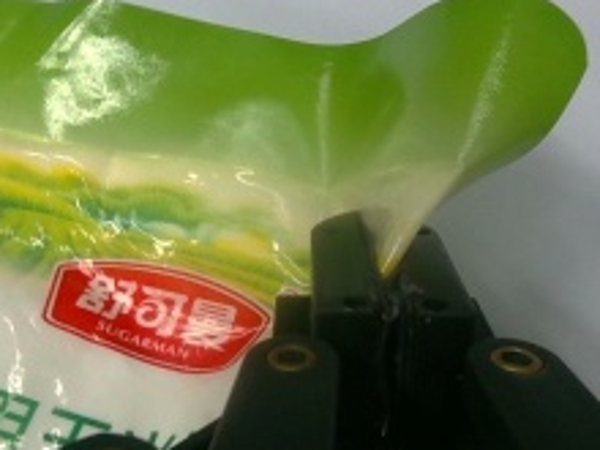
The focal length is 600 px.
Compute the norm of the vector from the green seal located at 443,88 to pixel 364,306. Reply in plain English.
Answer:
The real-world distance between the green seal located at 443,88 and pixel 364,306 is approximately 3.9 cm.
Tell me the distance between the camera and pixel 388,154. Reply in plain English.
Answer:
Judging by eye, pixel 388,154 is 10.6 cm from the camera.
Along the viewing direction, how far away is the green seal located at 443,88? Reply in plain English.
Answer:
Along the camera's viewing axis, the green seal located at 443,88 is 9.4 cm out.
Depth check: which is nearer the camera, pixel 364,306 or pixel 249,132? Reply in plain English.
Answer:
Comparing pixel 364,306 with pixel 249,132, the nearer to the camera is pixel 364,306.
